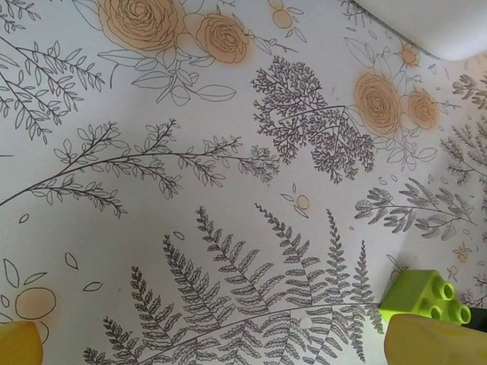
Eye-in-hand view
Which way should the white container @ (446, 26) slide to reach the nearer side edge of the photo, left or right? right
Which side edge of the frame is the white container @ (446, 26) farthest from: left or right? left
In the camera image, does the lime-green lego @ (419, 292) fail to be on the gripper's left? yes
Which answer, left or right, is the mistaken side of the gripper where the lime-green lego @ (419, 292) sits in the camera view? left
